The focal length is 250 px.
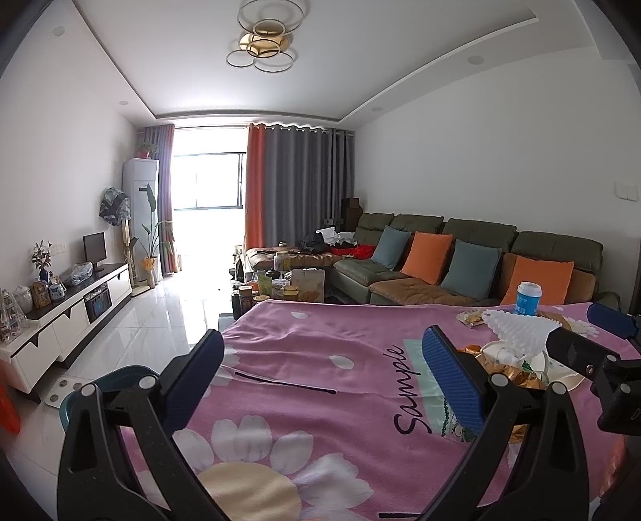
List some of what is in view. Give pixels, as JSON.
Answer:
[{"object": "teal bin", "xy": [116, 381]}]

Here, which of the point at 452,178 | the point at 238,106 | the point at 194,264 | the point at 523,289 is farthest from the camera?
the point at 194,264

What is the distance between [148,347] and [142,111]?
9.941 ft

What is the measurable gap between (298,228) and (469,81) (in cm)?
319.5

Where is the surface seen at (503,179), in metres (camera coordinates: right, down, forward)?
(1.470, -0.652, 1.568)

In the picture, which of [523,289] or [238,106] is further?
[238,106]

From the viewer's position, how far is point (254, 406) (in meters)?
0.212

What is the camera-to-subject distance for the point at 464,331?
372 mm

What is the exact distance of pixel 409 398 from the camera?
0.749ft

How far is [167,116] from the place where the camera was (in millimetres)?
2666

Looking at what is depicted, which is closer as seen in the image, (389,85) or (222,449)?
(222,449)

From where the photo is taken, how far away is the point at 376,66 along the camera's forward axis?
1963 mm

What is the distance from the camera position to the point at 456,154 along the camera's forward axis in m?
2.026

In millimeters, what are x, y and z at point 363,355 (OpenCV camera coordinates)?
(53, 133, 321)

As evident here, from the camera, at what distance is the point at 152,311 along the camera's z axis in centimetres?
210.6

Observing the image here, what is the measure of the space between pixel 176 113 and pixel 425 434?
4140 millimetres

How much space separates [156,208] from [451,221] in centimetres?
371.5

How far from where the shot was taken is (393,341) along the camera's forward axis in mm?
361
